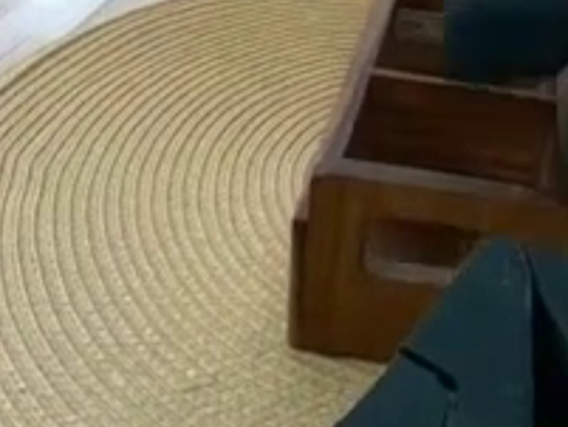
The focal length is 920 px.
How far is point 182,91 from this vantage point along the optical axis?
0.39 meters

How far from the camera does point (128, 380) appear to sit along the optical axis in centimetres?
26.8

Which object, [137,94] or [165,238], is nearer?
[165,238]

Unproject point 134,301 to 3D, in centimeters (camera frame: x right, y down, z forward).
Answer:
(-4.3, 2.6, 29.2)

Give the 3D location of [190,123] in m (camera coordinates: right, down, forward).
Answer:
(-0.035, -0.036, 0.366)

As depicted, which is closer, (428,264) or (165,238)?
(428,264)

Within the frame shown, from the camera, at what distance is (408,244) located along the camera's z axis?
257 millimetres

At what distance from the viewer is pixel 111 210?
1.069 ft

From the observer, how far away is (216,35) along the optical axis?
1.385ft

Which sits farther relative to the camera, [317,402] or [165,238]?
[165,238]

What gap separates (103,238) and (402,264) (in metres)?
0.11

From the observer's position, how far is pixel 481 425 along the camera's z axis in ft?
0.21

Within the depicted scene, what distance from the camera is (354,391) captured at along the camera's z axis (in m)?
0.26

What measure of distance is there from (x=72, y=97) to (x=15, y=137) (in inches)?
1.24

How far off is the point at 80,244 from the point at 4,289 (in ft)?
0.09

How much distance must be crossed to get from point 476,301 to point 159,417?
0.605ft

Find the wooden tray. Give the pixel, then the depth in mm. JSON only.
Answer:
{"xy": [442, 145], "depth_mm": 290}

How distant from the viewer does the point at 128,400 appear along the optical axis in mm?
263
